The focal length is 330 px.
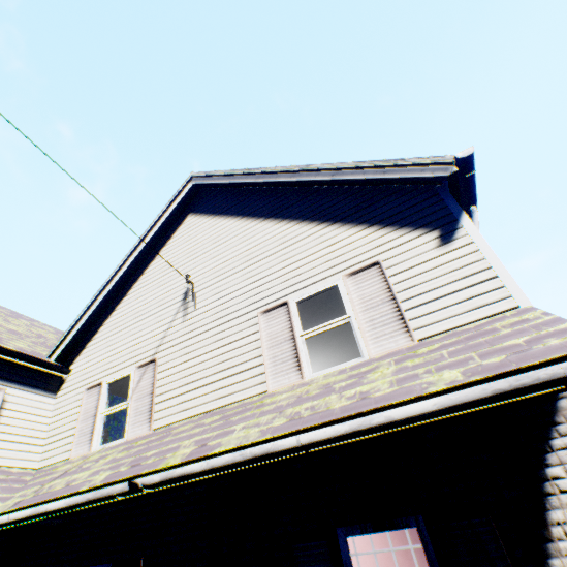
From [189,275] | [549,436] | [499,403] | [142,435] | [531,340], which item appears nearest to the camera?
[499,403]

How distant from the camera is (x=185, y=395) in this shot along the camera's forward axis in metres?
6.16

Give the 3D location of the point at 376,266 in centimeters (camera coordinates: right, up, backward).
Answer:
(153, 27, -559)

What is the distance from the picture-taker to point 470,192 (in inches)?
225

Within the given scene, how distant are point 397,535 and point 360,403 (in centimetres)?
540

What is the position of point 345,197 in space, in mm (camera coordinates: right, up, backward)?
(1228, 1709, -6782)

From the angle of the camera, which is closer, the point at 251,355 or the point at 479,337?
the point at 479,337

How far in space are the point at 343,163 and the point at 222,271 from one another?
3.37 metres

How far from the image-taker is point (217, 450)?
387 cm

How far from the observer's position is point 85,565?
5303 millimetres

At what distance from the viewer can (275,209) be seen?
7.68m

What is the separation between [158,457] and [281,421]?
204 centimetres

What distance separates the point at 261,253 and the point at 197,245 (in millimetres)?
2228

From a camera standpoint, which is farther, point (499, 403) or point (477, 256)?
point (477, 256)

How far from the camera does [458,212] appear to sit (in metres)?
5.41

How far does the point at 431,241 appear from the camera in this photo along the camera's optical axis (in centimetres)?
538

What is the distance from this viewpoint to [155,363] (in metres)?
6.99

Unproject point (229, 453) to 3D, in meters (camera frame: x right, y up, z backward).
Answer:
(-0.59, -1.88, -3.54)

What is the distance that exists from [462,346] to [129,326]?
7338 millimetres

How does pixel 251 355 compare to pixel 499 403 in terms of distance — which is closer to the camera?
pixel 499 403

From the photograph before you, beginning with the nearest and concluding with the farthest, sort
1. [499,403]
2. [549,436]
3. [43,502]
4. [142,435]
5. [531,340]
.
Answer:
[499,403] → [531,340] → [549,436] → [43,502] → [142,435]

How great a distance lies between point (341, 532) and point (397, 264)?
12.5 feet

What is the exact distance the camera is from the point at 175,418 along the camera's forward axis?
5.99 metres
